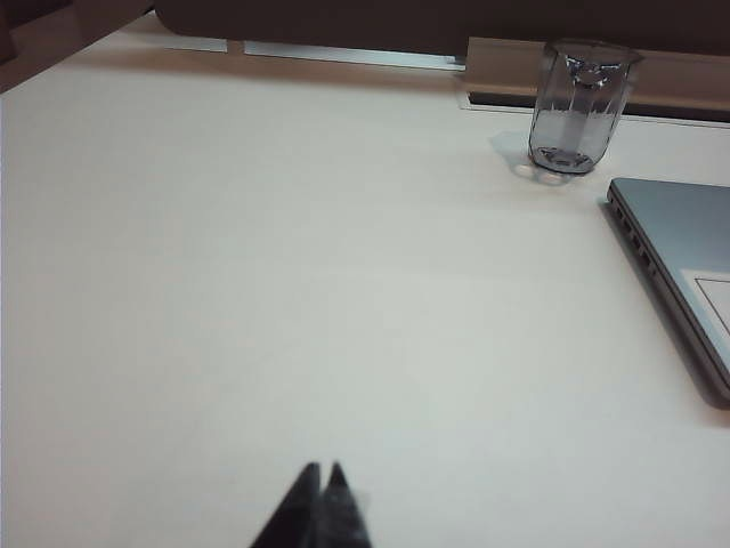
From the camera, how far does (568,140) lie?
457mm

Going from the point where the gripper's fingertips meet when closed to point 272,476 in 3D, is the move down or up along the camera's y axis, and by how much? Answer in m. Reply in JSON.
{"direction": "down", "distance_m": 0.050}

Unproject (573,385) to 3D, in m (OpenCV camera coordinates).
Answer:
(0.106, 0.059, 0.278)

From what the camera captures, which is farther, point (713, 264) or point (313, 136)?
point (313, 136)

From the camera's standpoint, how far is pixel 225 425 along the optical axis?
0.25 meters

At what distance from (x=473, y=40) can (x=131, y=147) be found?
1.425 ft

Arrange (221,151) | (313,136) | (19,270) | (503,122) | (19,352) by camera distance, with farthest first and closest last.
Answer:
(503,122)
(313,136)
(221,151)
(19,270)
(19,352)

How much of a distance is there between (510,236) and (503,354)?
0.417 feet

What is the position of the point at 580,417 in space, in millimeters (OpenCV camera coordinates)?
(103, 71, 262)

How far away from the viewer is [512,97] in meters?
0.66

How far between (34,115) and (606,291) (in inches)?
21.89

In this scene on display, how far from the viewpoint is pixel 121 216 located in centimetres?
38.6

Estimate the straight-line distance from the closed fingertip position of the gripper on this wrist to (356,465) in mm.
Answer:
146

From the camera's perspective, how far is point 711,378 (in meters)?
0.28

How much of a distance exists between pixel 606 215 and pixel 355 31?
0.44 m

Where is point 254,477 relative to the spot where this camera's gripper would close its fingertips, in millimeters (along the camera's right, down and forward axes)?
(-43, 50, 131)

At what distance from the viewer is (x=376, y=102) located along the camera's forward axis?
613 mm

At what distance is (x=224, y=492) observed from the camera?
0.22m

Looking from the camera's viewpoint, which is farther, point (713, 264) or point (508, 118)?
point (508, 118)

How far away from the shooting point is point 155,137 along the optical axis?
0.50m

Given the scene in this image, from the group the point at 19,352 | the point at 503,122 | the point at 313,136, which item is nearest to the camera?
the point at 19,352

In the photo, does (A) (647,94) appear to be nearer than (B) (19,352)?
No

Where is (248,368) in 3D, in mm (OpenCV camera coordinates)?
(-67, 49, 275)

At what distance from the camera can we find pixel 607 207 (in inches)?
17.25

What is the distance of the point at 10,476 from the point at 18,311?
0.12m

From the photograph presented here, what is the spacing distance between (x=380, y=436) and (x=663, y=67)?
0.66 meters

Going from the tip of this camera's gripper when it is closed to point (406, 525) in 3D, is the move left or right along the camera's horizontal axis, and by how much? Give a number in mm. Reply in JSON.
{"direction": "right", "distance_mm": 22}
